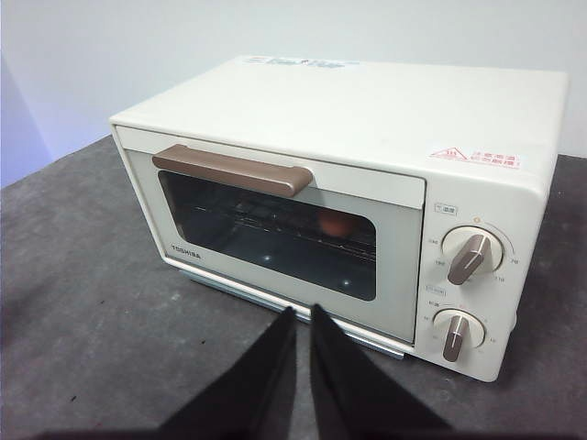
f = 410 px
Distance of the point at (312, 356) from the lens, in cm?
I'd say 10.8 centimeters.
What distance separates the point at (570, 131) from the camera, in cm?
63.1 centimeters or so.
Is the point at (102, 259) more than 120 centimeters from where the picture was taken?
nope
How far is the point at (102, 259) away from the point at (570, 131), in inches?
Estimated: 27.5 inches.
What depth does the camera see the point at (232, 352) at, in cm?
Roughly 40.3 centimeters.
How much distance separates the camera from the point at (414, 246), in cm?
Roughly 28.7 centimeters.
